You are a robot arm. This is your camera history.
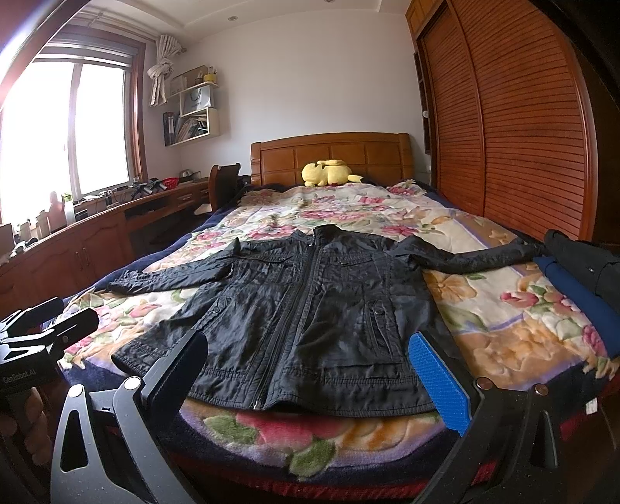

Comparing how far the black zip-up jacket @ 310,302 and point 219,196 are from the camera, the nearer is the black zip-up jacket @ 310,302.
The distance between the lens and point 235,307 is 43.1 cm.
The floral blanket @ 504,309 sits 33.7 cm from the camera.
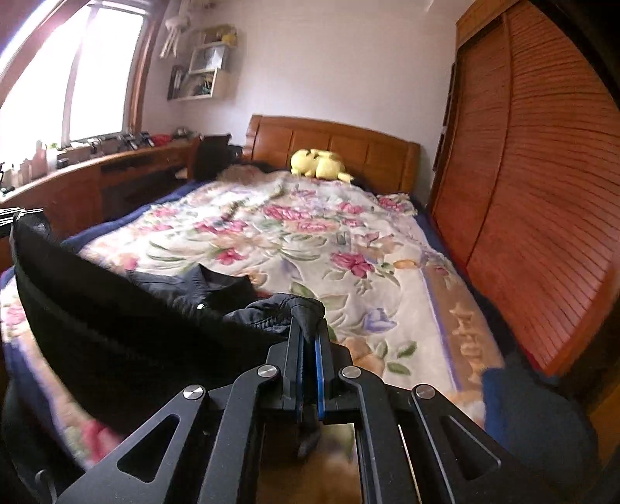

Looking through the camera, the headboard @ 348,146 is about 175.7 cm away.
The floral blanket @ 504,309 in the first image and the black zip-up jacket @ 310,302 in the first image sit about 37.3 cm from each other.
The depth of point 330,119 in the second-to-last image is 193.0 cm.
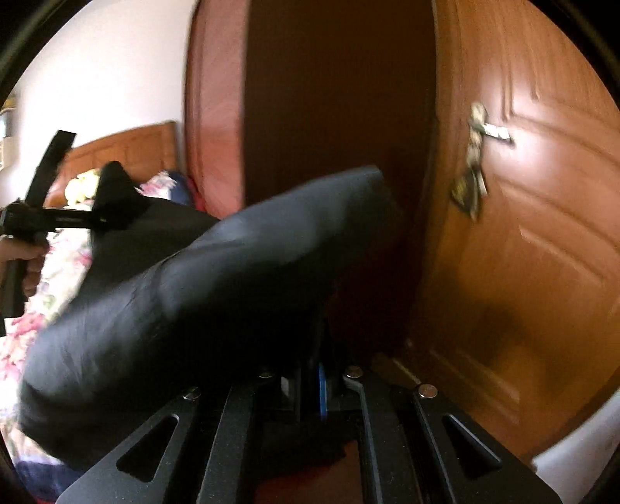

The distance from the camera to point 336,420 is 6.9 cm.
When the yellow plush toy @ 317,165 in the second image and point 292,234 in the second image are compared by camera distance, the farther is the yellow plush toy @ 317,165 in the second image.
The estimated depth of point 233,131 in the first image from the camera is 206.9 cm.
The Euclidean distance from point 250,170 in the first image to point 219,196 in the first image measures 81.3 cm.
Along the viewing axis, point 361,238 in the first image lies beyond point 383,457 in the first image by 55.3 cm.
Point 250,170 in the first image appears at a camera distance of 220.4 cm.
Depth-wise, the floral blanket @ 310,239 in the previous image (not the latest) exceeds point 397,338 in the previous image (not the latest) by 33.5 cm.
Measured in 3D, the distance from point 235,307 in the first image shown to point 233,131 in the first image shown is 221.6 cm.
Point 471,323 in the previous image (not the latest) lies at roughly 48.0 cm from the camera.
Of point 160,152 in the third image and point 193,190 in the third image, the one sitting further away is point 160,152 in the third image.
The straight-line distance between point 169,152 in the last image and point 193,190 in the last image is 75.4 cm.
